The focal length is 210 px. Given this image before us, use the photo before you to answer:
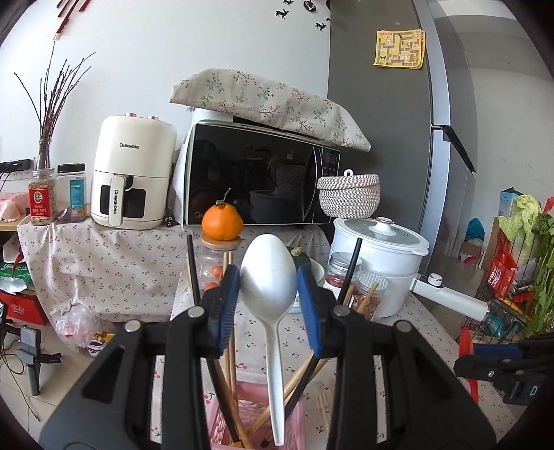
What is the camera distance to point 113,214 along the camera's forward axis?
1.259ft

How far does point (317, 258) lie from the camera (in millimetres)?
706

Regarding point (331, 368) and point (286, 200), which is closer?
point (331, 368)

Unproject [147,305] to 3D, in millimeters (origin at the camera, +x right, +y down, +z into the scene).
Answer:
(-323, 236, 473)

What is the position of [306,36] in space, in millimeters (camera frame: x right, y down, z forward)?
(199, -926, 779)

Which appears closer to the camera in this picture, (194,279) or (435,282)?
(194,279)

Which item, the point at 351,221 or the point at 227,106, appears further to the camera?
the point at 351,221

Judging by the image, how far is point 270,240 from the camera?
0.434ft

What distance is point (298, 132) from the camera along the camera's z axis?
0.535m

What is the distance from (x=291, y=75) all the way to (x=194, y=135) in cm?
66.0

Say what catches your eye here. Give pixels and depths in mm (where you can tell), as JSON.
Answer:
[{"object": "white spoon", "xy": [274, 312], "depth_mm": 108}, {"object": "pink holder", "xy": [222, 429]}]

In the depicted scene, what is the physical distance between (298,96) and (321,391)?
62.8cm

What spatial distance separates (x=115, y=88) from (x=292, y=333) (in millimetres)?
926

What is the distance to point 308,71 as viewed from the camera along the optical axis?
0.835m

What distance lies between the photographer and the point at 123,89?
0.538m

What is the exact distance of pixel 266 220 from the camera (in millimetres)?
584

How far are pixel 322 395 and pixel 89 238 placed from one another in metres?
0.591

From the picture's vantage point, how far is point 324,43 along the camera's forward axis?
32.38 inches
